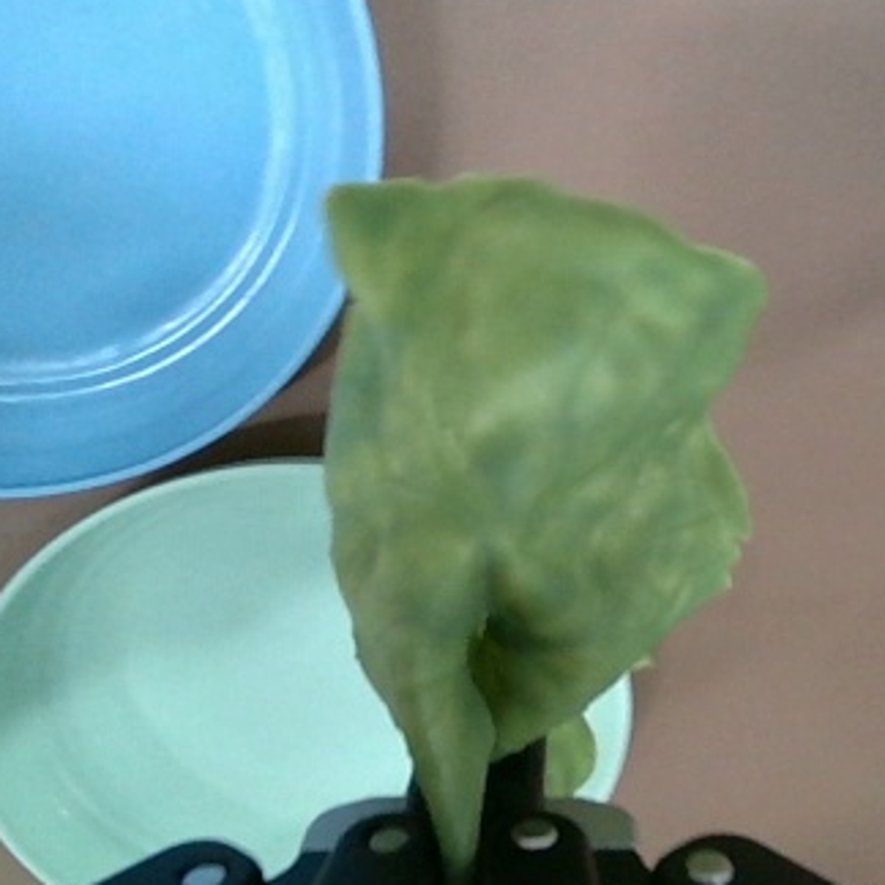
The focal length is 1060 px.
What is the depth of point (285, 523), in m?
0.298
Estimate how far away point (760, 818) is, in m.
0.396
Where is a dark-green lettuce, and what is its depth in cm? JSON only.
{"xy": [528, 468], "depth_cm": 11.7}
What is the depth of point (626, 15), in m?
0.268
